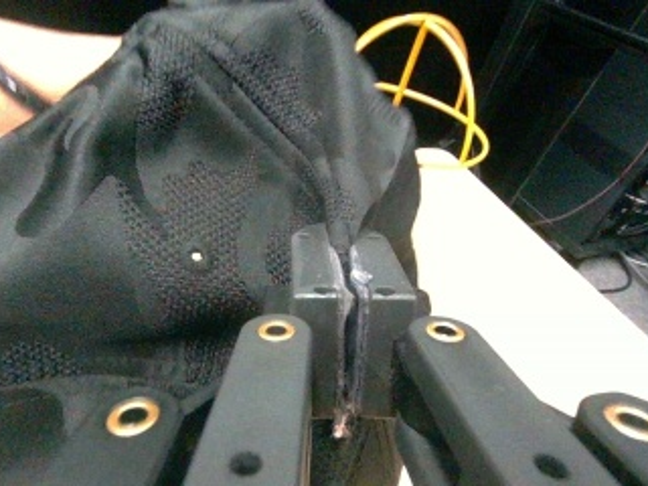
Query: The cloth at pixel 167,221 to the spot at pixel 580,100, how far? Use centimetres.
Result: 156 cm
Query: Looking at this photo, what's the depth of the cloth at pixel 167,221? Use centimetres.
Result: 12 cm
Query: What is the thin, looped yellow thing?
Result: A yellow cable or wire
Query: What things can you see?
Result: I can see a gripper, dark patterned fabric, a yellow looped cable or wire, a white surface and some dark equipment.
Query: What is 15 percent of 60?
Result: 15 percent of 60 is 9.
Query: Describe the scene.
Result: A dark gripper with brass-coloured pivots has its jaws closed on a piece of black, partly mesh-textured fabric. A pale surface lies to the right, with a looped yellow item behind it. Dark equipment and thin cables are in the background.
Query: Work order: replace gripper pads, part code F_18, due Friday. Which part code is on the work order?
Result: F_18
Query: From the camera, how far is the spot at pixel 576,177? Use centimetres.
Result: 155 cm
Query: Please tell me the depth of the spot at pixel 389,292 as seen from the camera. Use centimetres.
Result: 8 cm
